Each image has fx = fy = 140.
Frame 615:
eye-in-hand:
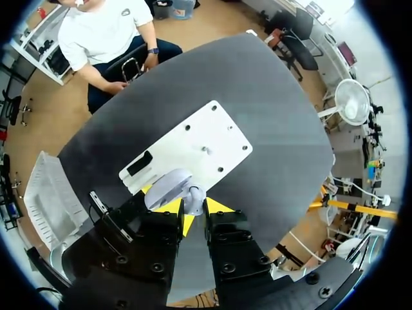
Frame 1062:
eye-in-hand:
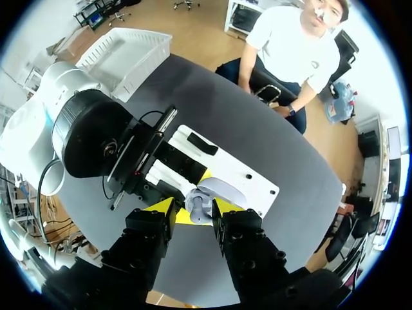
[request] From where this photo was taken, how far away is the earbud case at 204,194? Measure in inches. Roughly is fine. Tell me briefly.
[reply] Its depth is about 5 inches.
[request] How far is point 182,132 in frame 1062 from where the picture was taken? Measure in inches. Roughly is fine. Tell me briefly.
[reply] Approximately 12 inches.
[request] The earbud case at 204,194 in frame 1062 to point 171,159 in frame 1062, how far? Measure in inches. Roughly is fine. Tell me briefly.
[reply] That's roughly 2 inches.
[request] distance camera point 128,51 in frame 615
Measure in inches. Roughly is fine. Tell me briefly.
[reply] About 22 inches from the camera.
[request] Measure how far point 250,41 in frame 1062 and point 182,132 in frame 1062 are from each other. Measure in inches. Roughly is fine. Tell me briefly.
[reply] That's roughly 27 inches.
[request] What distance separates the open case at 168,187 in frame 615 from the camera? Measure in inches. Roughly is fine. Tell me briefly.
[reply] About 4 inches.
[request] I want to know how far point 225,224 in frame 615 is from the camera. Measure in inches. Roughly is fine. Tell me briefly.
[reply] 3 inches or so.
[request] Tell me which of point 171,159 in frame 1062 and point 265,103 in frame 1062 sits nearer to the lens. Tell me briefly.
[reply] Point 171,159 in frame 1062 is nearer.
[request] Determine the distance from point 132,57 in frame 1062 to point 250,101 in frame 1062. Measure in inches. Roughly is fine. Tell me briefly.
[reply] Roughly 17 inches.
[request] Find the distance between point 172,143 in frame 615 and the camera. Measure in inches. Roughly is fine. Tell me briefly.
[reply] 12 inches, roughly.
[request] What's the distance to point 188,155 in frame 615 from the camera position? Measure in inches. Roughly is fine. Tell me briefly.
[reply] The depth is 12 inches.
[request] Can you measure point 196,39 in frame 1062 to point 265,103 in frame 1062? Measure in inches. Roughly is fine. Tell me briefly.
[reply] Somewhere around 48 inches.
